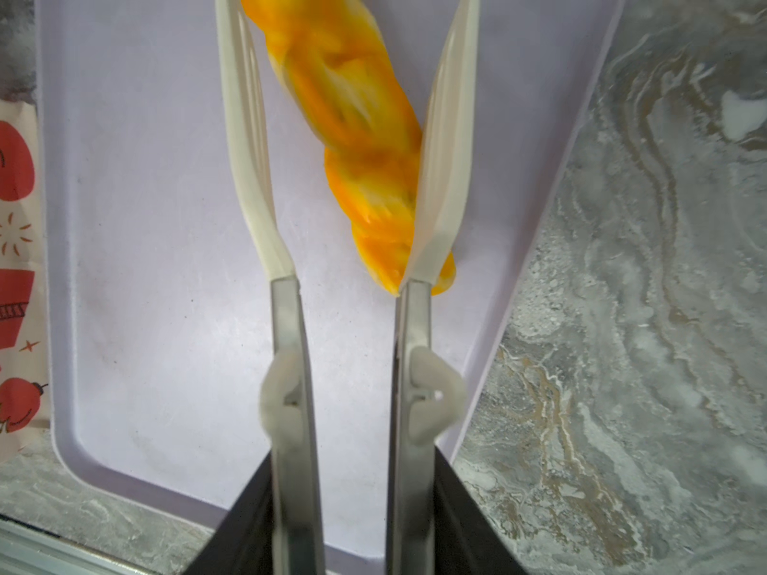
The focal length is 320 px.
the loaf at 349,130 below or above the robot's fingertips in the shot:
above
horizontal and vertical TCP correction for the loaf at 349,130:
9 millimetres to the left, 80 millimetres up
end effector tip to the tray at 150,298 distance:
182 millimetres
